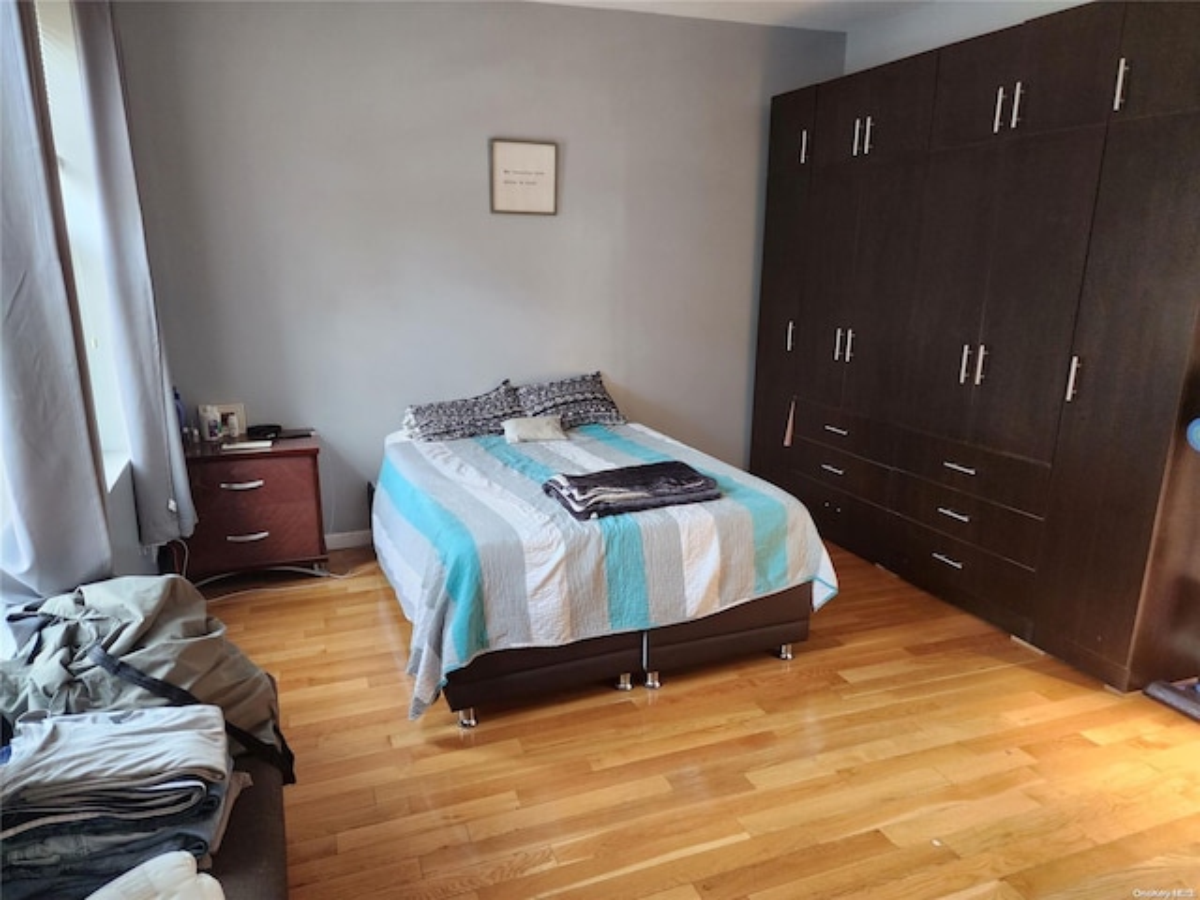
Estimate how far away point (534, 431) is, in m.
3.64
